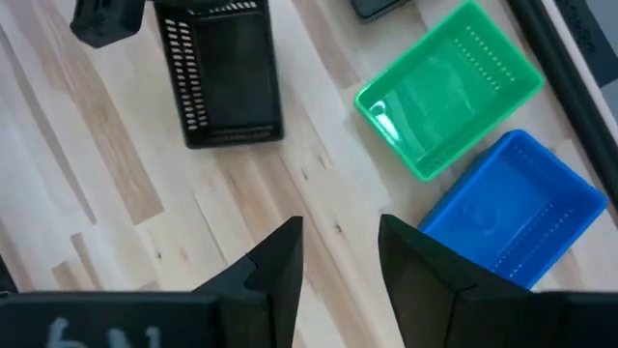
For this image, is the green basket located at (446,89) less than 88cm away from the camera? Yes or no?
yes
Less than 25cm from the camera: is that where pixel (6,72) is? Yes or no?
no
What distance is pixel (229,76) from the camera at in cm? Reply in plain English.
The distance between the lens and pixel (229,76) is 38.9cm.
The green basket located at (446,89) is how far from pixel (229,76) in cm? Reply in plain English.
The distance from pixel (229,76) to the green basket located at (446,89) is 26.4cm.
